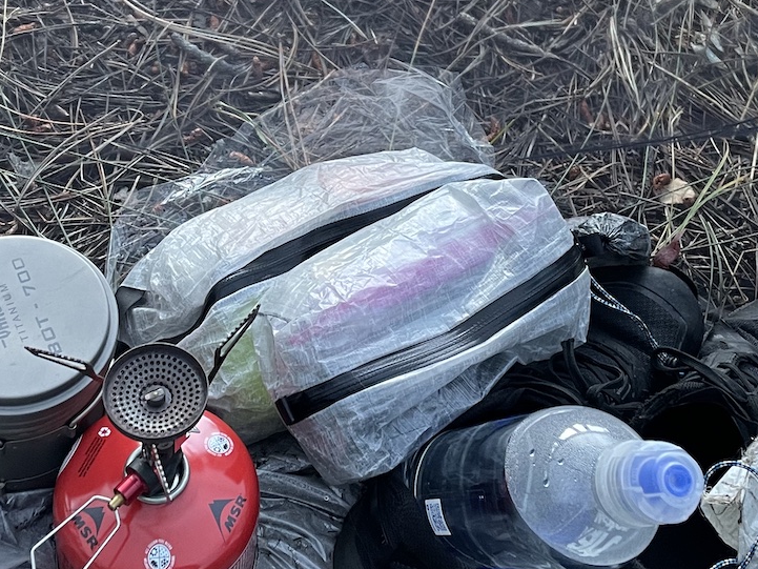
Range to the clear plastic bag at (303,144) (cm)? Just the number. 93.8
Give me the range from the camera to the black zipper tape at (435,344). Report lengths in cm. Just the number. 77.3
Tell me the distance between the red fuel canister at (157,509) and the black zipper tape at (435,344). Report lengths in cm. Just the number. 15.2
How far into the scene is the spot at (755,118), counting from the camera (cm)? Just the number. 99.4
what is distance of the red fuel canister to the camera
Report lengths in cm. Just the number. 73.0
